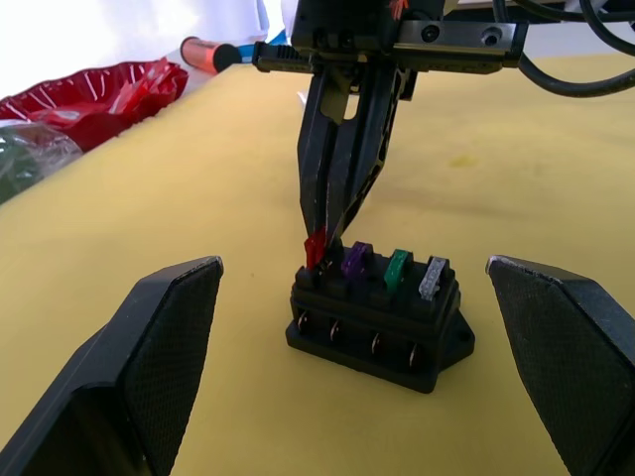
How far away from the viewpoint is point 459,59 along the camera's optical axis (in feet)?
0.472

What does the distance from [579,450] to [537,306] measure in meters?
0.026

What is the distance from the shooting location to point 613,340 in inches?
2.42

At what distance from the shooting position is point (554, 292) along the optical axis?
76 millimetres

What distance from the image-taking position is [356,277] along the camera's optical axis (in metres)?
0.167

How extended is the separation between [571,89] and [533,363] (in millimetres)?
162

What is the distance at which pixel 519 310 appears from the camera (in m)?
0.089

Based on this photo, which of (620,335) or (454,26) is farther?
(454,26)

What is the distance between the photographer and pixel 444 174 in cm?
27.1

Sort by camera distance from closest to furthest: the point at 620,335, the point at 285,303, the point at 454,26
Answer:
the point at 620,335 < the point at 454,26 < the point at 285,303

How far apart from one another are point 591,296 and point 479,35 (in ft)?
0.349

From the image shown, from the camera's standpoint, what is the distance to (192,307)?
0.082 meters

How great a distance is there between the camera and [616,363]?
6.0 cm

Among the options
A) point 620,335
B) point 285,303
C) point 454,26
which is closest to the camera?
point 620,335

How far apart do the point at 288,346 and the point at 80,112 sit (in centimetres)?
49.9

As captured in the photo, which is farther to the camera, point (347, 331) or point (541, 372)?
point (347, 331)

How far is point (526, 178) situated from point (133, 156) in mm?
341

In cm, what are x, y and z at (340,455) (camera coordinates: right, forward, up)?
(0.8, 13.4, -7.5)

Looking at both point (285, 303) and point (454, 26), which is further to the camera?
point (285, 303)

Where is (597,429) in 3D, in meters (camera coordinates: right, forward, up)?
(0.046, 0.063, -0.031)

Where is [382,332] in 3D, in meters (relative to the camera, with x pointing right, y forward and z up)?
(0.026, 0.156, -0.038)

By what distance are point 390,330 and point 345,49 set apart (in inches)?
4.28

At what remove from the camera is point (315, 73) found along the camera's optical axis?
16.2 cm
